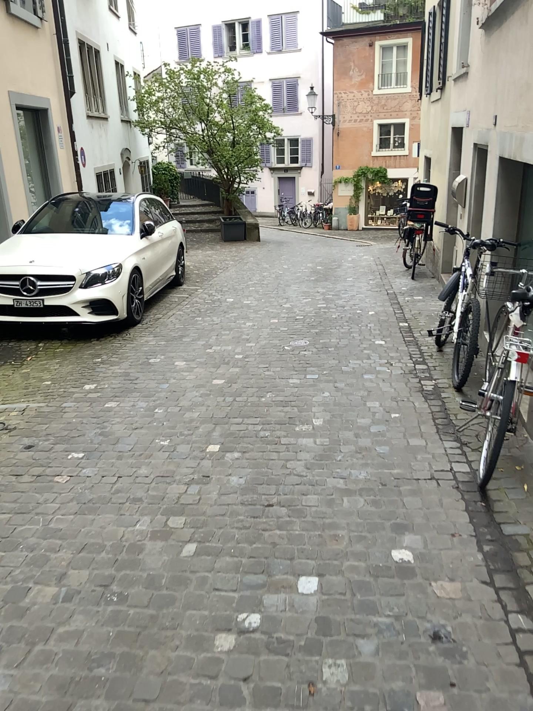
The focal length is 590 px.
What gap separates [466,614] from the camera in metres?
2.08

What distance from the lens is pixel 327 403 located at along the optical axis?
13.3 ft

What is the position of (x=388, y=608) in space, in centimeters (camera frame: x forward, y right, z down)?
(212, 44, 94)

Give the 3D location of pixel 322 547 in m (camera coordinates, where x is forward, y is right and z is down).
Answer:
(2.48, 0.24, 0.84)

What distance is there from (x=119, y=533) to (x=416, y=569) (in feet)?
4.23

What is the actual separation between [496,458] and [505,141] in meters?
2.53

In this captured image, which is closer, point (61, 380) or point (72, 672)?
point (72, 672)

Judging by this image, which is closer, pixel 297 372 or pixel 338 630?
pixel 338 630

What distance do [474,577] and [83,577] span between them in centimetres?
153

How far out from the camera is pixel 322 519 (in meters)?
2.69

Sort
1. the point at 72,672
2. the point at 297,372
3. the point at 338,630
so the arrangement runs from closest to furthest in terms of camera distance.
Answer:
1. the point at 72,672
2. the point at 338,630
3. the point at 297,372

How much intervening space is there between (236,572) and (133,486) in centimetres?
93

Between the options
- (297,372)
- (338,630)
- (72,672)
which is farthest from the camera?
(297,372)

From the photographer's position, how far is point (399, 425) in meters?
3.67

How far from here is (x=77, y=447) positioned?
3549 millimetres

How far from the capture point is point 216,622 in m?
2.08

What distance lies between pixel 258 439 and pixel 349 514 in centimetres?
97

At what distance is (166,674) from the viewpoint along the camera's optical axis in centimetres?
186

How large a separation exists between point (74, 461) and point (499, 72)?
3997 millimetres

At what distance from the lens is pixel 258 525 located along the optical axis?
8.73 ft

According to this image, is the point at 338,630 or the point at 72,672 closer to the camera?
the point at 72,672

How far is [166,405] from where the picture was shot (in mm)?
4152

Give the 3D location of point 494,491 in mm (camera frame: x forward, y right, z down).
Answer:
(2836, 1101, 692)
